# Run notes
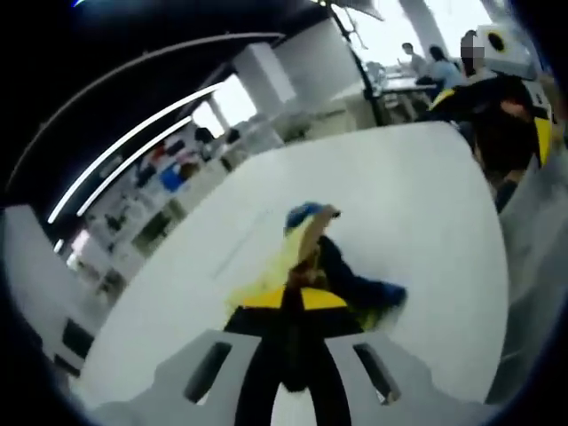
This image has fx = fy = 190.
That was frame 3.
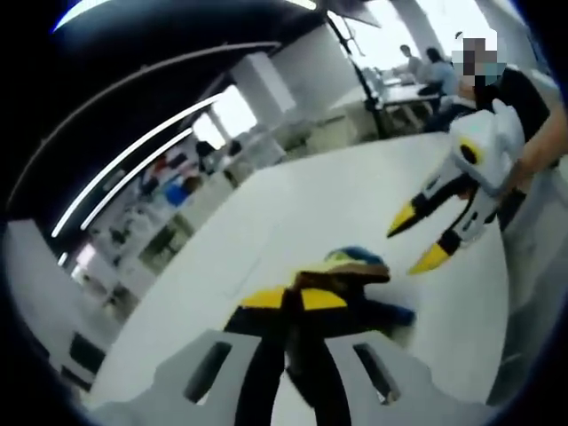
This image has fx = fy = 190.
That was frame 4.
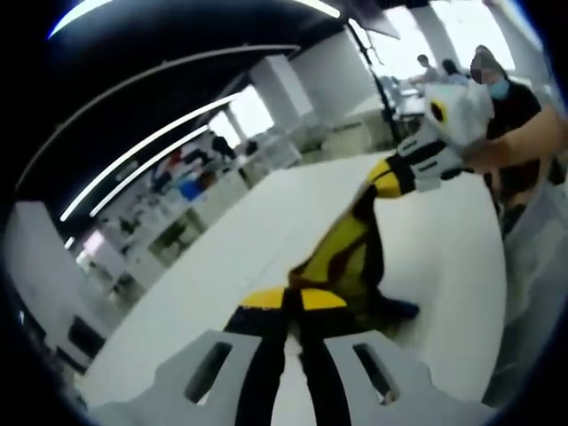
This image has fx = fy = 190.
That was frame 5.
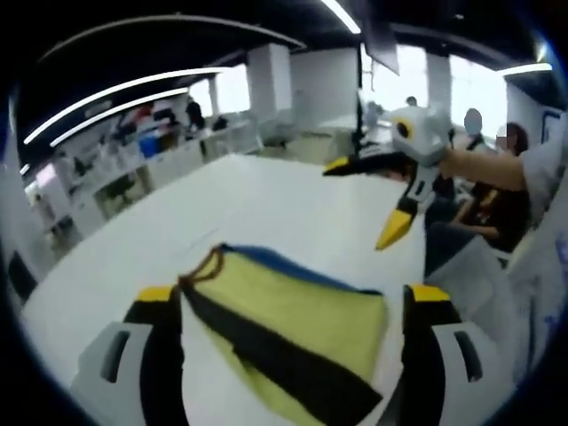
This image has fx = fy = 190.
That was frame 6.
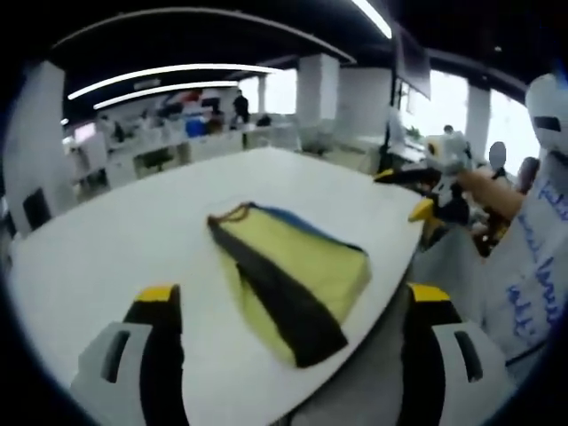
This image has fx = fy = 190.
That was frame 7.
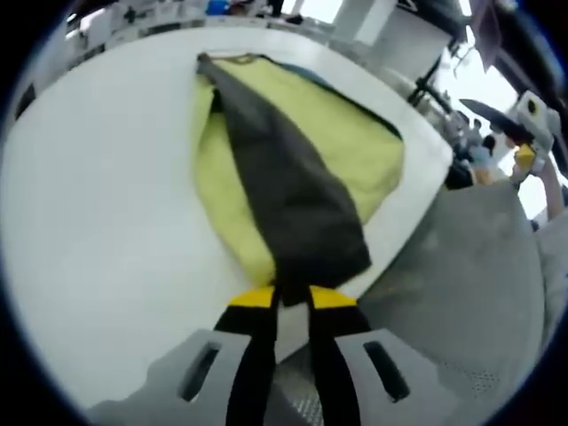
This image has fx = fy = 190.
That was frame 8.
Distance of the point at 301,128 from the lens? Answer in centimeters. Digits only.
22
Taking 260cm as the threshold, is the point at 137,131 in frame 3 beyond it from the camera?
Yep
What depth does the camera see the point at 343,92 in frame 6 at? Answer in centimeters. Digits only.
393
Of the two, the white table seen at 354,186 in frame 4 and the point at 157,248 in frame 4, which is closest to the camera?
white table seen at 354,186 in frame 4
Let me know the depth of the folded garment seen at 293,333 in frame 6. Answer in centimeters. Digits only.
27
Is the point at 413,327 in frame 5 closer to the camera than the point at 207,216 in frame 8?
Nope
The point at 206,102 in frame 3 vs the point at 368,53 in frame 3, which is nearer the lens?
point at 368,53 in frame 3
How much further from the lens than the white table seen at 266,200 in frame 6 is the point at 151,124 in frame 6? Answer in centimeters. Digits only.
362
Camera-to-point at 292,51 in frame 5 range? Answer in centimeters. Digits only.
374
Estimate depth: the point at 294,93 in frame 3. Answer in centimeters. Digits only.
405
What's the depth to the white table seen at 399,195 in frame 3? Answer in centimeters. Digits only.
35
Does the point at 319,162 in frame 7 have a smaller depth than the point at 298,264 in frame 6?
Nope
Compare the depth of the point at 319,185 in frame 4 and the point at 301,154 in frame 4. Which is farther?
point at 301,154 in frame 4
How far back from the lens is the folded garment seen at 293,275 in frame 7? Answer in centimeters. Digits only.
36
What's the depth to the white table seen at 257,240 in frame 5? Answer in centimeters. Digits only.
65
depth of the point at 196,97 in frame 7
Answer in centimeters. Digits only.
498
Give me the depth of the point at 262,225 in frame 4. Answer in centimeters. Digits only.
64
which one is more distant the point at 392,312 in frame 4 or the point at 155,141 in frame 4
point at 155,141 in frame 4
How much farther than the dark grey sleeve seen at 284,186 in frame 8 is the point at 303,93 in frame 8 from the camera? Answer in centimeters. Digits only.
13
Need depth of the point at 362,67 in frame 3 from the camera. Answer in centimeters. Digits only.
66
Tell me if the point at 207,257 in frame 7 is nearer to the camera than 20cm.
Nope
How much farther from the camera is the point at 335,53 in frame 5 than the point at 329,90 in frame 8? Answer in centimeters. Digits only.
311
